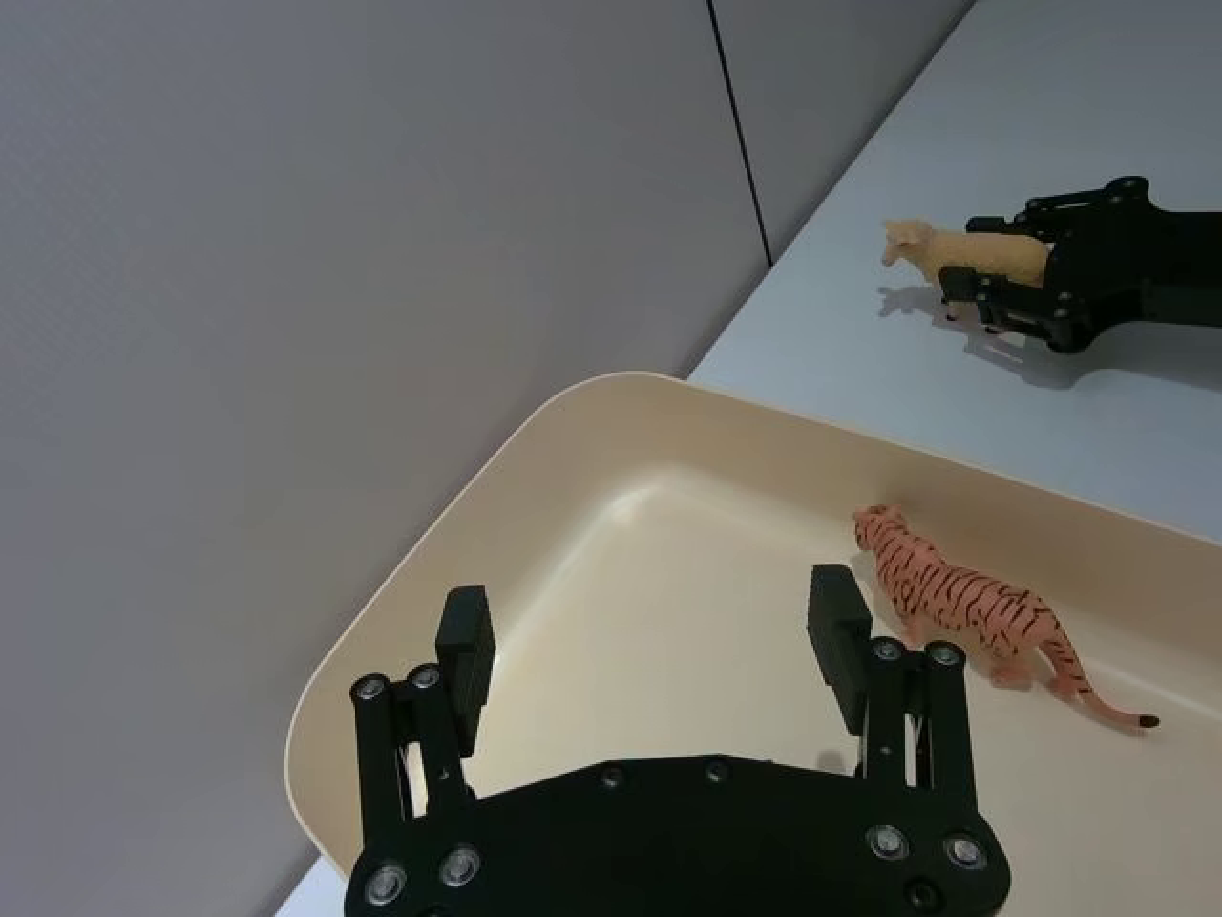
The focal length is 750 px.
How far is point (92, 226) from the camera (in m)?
0.205
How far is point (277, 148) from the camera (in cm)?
23.8
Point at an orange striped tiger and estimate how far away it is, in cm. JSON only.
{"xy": [1012, 621], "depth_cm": 27.8}
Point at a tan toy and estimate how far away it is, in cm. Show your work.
Position in the image: (990, 253)
Edges: (887, 247), (1043, 270)
Size in the image = sqrt((1043 - 887)^2 + (270 - 247)^2) = 158 px
Real size ≈ 8.1 cm
Distance from the camera = focal length * real size / size in the image = 750 * 8.1 / 158 = 38.4 cm
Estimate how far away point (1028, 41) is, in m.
0.640
